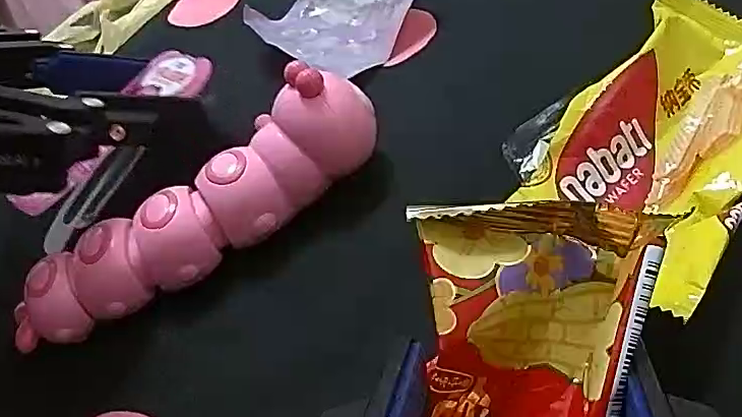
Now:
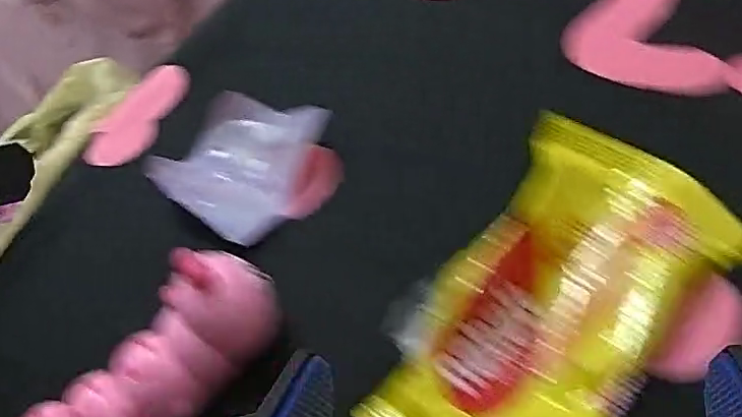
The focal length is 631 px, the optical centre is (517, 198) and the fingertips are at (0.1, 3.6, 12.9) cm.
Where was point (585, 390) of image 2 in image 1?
[702, 213]
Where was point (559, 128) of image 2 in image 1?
out of view
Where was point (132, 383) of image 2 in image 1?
[215, 199]
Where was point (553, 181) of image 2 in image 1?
[668, 39]
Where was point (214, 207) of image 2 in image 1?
[308, 53]
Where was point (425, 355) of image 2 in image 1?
[550, 177]
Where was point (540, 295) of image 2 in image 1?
[658, 133]
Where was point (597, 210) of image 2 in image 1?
[709, 66]
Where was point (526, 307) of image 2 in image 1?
[644, 143]
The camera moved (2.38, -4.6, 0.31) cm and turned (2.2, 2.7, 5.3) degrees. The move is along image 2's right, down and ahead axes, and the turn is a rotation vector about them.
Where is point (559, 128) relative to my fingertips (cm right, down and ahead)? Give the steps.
Same point in image 1: out of view, so can't triangulate
Estimated depth ≈ 21.9 cm
Right of the camera = (x - centre x) * depth / focal length = (559 - 517) * 21.9 / 631 = 1.5 cm
Down from the camera = (y - centre y) * depth / focal length = (128 - 198) * 21.9 / 631 = -2.4 cm
From the fingertips = (right, down, depth) - fingertips = (1.5, -2.4, 21.9) - (0.1, 3.6, 12.9) = (1.4, -6.0, 9.0) cm
Between the fingers? no
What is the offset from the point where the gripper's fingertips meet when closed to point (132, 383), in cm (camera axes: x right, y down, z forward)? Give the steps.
Same point in image 1: (215, 199)
Lens distortion: too large to triangulate
Estimated depth ≈ 16.9 cm
Right of the camera ≈ -12.4 cm
Down from the camera ≈ 6.0 cm
From the fingertips = (right, down, depth) - fingertips = (-12.4, 6.0, 16.9) - (0.1, 3.6, 12.9) = (-12.5, 2.4, 4.0) cm
Between the fingers? no
